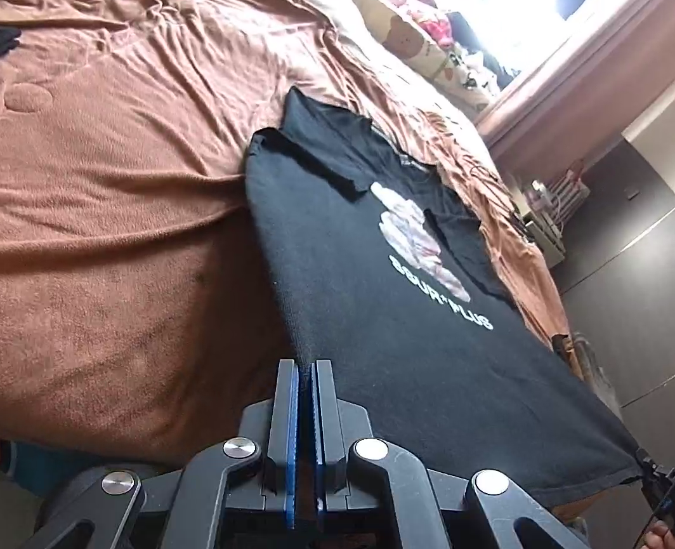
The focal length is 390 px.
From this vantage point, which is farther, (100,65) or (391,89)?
(391,89)

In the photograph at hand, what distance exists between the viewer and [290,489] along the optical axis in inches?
2.79

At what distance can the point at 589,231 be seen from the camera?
1836 mm

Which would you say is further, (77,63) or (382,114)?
(382,114)

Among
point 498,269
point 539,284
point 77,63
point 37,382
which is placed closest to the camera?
point 37,382

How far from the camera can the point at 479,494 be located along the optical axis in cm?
6.5

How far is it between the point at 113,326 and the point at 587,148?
2373 millimetres

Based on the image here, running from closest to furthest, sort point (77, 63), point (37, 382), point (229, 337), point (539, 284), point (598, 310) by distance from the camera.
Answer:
point (37, 382) → point (229, 337) → point (77, 63) → point (539, 284) → point (598, 310)

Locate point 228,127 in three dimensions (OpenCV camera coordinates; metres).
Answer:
(-0.134, -0.185, 0.453)

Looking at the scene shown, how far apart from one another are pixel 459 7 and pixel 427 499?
7.533 feet

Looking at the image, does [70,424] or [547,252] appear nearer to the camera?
[70,424]

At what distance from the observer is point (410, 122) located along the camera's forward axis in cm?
95.0

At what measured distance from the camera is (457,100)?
5.844 ft

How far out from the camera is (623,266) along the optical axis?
1.608 metres

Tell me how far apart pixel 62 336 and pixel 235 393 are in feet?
0.410

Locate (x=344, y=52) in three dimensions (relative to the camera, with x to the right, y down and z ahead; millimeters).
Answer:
(33, -627, 981)

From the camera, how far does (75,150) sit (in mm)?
275

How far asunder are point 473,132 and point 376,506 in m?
1.761

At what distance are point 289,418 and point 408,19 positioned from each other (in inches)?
74.95

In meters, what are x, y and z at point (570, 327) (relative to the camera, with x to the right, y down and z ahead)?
(1.213, 0.274, 1.754)

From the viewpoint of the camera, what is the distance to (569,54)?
1.418 meters

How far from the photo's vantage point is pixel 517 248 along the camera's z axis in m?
0.937

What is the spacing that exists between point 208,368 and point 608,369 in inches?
74.79
